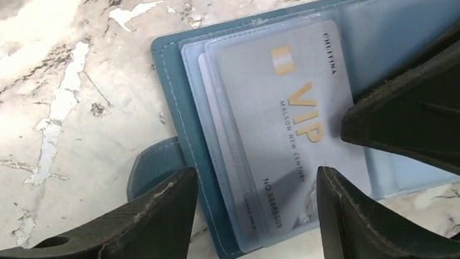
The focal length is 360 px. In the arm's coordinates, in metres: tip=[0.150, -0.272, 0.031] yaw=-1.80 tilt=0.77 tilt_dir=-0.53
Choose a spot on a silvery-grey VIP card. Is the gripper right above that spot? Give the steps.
Silvery-grey VIP card: at (283, 70)
Spot straight below the gripper: (253, 170)
Error right in the image ≈ 0.013 m
Error up in the image ≈ 0.042 m
Image right, in the arm's axes = (cos(yaw), sin(yaw)) = (cos(-1.80), sin(-1.80)) = (-0.227, -0.974)
Image up, in the arm's axes = (-sin(yaw), cos(yaw)) = (0.974, -0.227)
Move = error right × image right + error up × image up = 0.013 × (-0.227, -0.974) + 0.042 × (0.974, -0.227) = (0.038, -0.022) m
New position = tip + move = (0.150, -0.272) + (0.038, -0.022) = (0.188, -0.294) m
Distance to move = √(0.038² + (-0.022)²) = 0.044 m
Lined up (within 0.02 m)? 0.044 ≥ 0.02, so no
